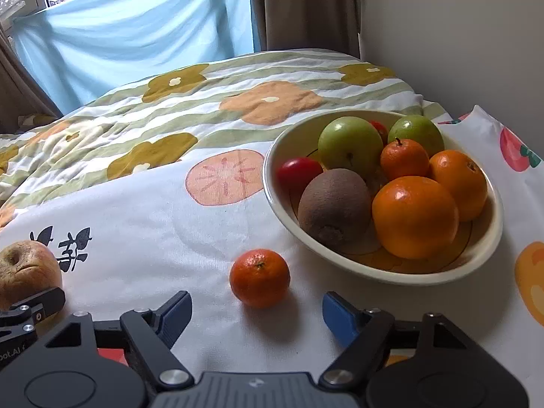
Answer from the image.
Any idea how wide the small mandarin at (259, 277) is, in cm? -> 4 cm.
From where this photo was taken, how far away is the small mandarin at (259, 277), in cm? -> 16 cm.
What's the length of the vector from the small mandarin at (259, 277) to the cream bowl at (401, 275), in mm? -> 82 mm.
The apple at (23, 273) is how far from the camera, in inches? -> 6 in.
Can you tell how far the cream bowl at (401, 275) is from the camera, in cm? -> 14 cm.
